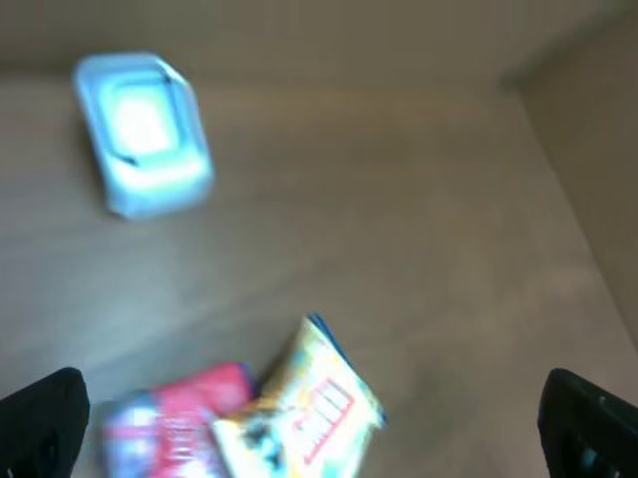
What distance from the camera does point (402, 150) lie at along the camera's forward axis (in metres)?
0.674

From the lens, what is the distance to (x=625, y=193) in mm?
798

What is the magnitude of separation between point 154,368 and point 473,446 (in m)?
0.415

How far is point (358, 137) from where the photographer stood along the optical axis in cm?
63.2

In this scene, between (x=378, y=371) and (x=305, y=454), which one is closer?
(x=305, y=454)

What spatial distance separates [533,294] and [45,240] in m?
0.702

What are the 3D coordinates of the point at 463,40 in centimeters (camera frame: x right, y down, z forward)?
(21.1, -29.1, 63.6)

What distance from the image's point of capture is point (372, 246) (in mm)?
581

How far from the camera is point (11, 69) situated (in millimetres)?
410

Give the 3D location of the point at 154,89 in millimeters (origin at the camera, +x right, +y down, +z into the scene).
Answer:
(-150, -136, 388)

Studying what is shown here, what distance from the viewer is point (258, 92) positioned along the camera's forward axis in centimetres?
56.5

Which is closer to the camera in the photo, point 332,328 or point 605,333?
point 332,328

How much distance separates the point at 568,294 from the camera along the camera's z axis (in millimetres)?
778

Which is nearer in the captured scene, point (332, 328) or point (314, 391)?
point (314, 391)

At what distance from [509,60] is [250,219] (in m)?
0.564

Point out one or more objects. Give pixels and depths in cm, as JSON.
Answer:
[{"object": "white scanner", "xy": [141, 132], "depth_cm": 38.1}, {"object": "yellow packet", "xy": [307, 400], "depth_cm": 39.7}]

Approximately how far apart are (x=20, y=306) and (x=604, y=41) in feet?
3.160

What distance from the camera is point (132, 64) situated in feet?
1.275
